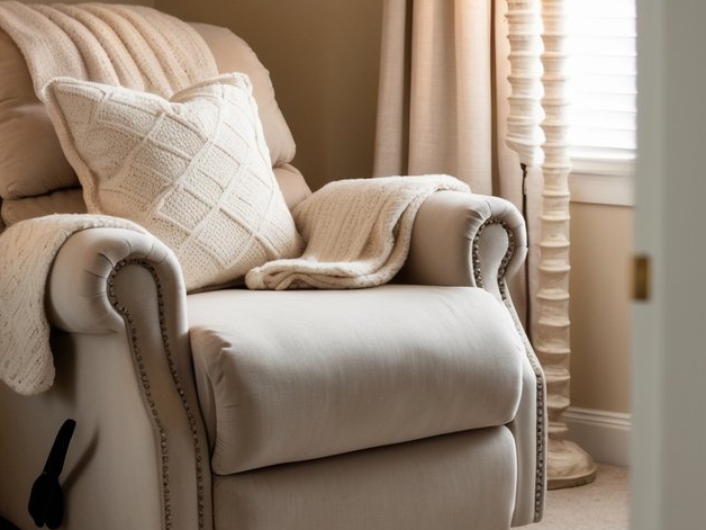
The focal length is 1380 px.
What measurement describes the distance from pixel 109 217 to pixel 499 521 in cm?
93

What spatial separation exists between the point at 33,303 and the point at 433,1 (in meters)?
1.36

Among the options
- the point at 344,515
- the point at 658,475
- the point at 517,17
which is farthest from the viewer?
the point at 517,17

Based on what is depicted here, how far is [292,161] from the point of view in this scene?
12.4ft

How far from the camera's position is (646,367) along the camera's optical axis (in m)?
1.05

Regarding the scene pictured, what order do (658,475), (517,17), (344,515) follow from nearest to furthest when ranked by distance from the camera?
(658,475) → (344,515) → (517,17)

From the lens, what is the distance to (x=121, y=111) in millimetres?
2619

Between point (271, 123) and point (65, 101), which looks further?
point (271, 123)

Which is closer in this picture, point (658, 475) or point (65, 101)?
point (658, 475)

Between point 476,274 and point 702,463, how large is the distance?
167 centimetres

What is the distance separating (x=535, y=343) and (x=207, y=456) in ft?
3.83

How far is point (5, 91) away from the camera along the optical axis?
111 inches

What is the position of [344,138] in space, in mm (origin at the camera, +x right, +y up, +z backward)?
(-23, 336, -3687)

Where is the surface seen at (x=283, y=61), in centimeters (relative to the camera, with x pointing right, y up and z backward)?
(-19, 55, -375)

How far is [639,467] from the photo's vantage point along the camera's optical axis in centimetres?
107

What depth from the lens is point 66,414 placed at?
2487 millimetres

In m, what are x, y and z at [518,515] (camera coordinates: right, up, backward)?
(0.32, -0.49, -2.70)

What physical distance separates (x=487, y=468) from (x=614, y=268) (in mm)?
954

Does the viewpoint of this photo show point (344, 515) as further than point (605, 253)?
No

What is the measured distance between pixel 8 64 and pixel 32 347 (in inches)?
27.8

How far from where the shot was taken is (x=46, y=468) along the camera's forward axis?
97.6 inches

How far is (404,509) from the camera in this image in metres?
2.48

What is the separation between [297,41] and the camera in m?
3.72
